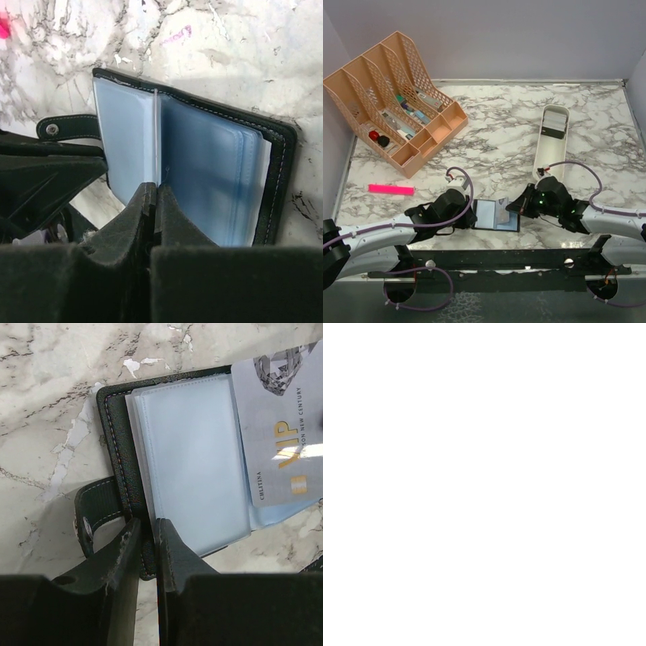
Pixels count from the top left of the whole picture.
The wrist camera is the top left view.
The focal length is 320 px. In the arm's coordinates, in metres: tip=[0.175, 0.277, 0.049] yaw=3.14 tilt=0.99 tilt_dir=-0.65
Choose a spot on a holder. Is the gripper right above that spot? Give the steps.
Holder: at (215, 167)
Going straight down, the gripper lands at: (205, 173)
Offset right in the image ≈ 0.008 m
Offset up in the image ≈ 0.006 m
Image right, in the arm's axes = (cos(yaw), sin(yaw)) = (cos(3.14), sin(3.14)) = (-1.000, 0.002)
Image up, in the arm's axes = (-sin(yaw), cos(yaw)) = (-0.002, -1.000)
Move = offset right × image right + offset up × image up = 0.008 × (-1.000, 0.002) + 0.006 × (-0.002, -1.000) = (-0.008, -0.006) m
New position = tip + move = (0.175, 0.277) + (-0.008, -0.006) = (0.167, 0.271) m
Distance to move = √((-0.008)² + (-0.006)²) = 0.010 m
Lined up (within 0.02 m)? 0.010 < 0.02, so yes
